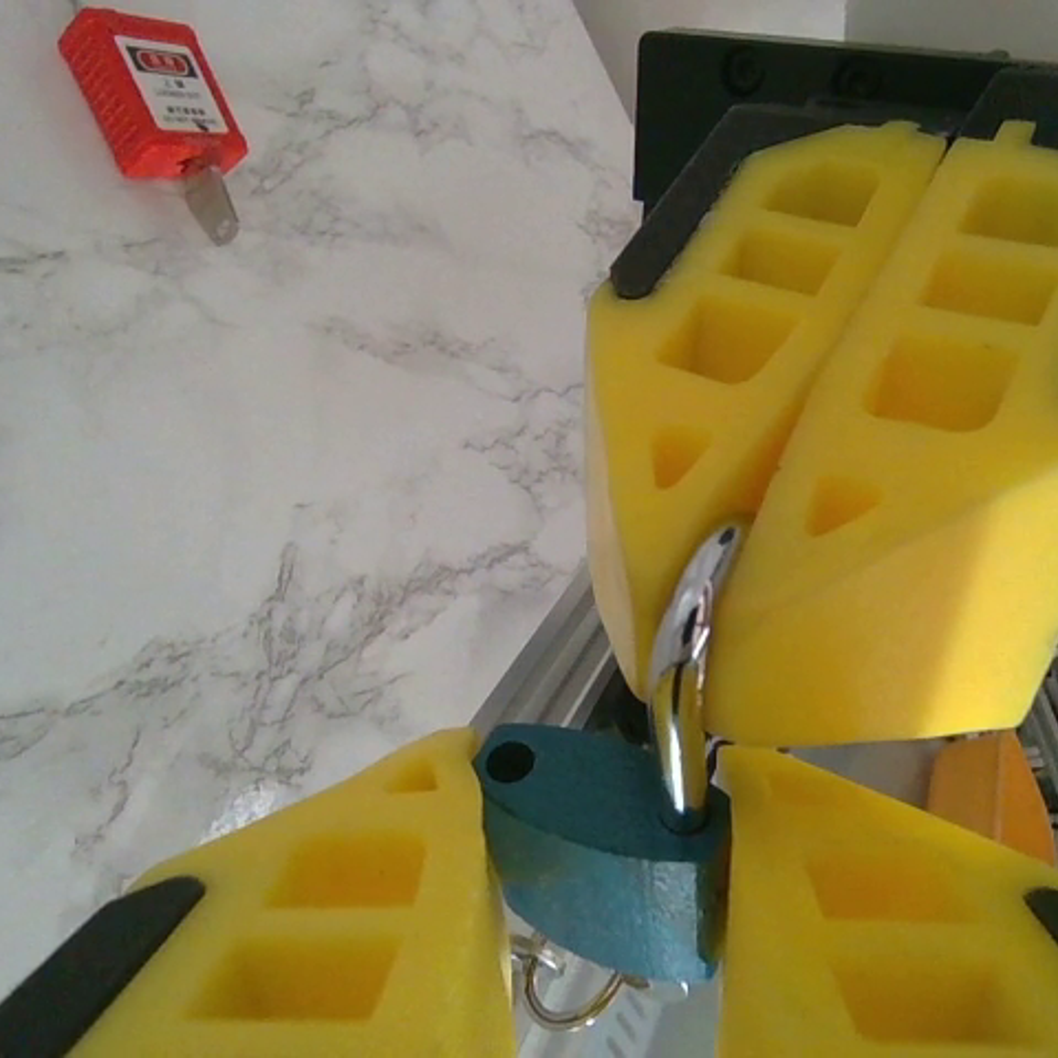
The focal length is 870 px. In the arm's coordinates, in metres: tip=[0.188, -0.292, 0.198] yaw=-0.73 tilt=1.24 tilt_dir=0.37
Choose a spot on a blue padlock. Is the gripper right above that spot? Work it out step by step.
Blue padlock: pixel (576, 849)
Going straight down, the gripper lands at: (614, 794)
Offset right in the image: about -0.015 m
Offset up in the image: about -0.008 m
Image right, in the arm's axes = (cos(yaw), sin(yaw)) = (cos(-0.73), sin(-0.73)) = (0.745, -0.667)
Image up, in the arm's axes = (-sin(yaw), cos(yaw)) = (0.667, 0.745)
Move = offset right * image right + offset up * image up = -0.015 * (0.745, -0.667) + (-0.008) * (0.667, 0.745) = (-0.017, 0.004) m
Goal = tip + move = (0.188, -0.292) + (-0.017, 0.004) = (0.171, -0.288) m
Distance to move = sqrt((-0.017)^2 + 0.004^2) = 0.017 m
Lined up (within 0.02 m)? 0.017 < 0.02, so yes
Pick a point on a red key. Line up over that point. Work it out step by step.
Red key: pixel (153, 91)
Going straight down, the gripper lands at: (614, 794)
Offset right in the image: about -0.028 m
Offset up in the image: about 0.226 m
Image right, in the arm's axes = (cos(yaw), sin(yaw)) = (cos(-0.73), sin(-0.73)) = (0.745, -0.667)
Image up, in the arm's axes = (-sin(yaw), cos(yaw)) = (0.667, 0.745)
Move = offset right * image right + offset up * image up = -0.028 * (0.745, -0.667) + 0.226 * (0.667, 0.745) = (0.130, 0.187) m
Goal = tip + move = (0.188, -0.292) + (0.130, 0.187) = (0.318, -0.105) m
Distance to move = sqrt(0.130^2 + 0.187^2) = 0.228 m
Already lined up (within 0.02 m)? 0.228 >= 0.02, so no
